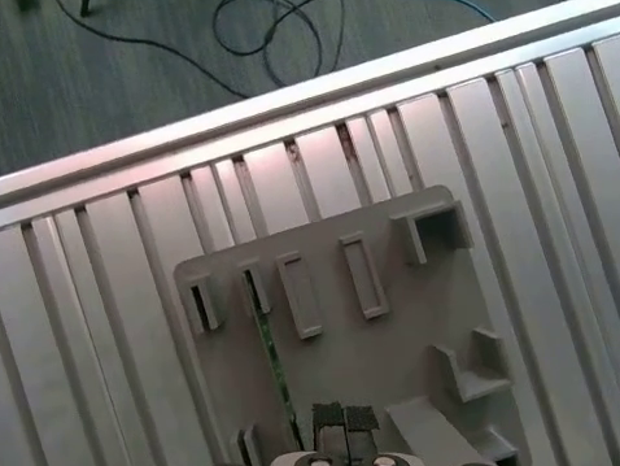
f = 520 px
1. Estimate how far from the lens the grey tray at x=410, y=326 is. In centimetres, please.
Maybe 36.6 centimetres.
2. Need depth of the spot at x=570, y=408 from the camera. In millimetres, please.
The depth is 377 millimetres.
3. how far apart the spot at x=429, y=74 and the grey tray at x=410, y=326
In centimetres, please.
I get 18.8 centimetres.
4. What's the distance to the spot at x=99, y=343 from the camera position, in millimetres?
Maybe 366 millimetres.
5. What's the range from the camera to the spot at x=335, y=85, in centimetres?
Estimated at 37.7 centimetres.
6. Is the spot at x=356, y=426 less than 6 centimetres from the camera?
no
